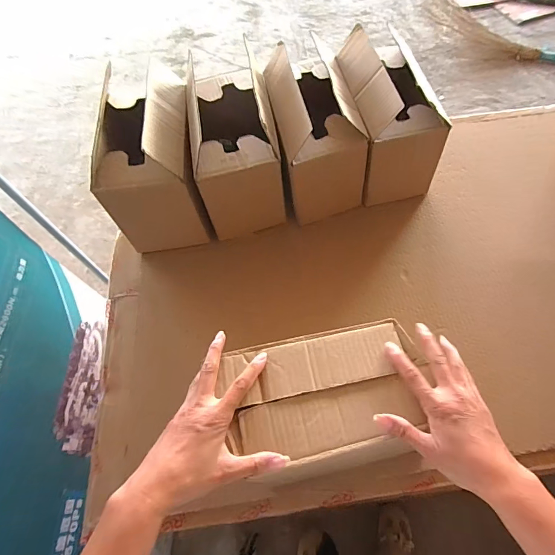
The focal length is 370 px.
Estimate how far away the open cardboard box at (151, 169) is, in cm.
62.5
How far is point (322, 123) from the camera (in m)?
0.59
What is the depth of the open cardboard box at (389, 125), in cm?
68.1
